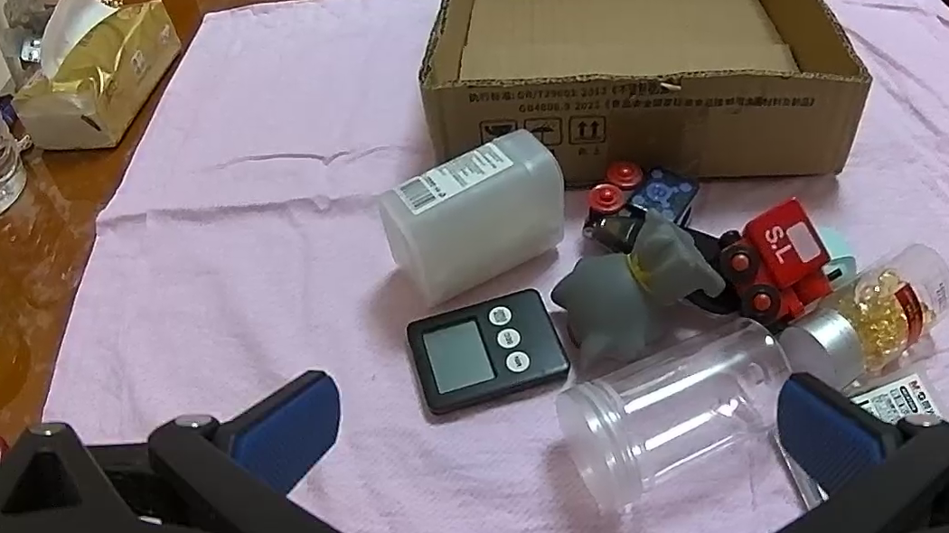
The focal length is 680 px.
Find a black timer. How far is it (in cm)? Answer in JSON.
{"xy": [500, 347], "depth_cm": 31.4}
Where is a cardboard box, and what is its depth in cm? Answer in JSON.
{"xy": [681, 45], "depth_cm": 48.3}
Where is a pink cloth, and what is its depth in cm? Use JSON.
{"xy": [239, 269], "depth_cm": 35.2}
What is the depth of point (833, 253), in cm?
33.5
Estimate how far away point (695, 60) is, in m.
0.470
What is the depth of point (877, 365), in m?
0.280
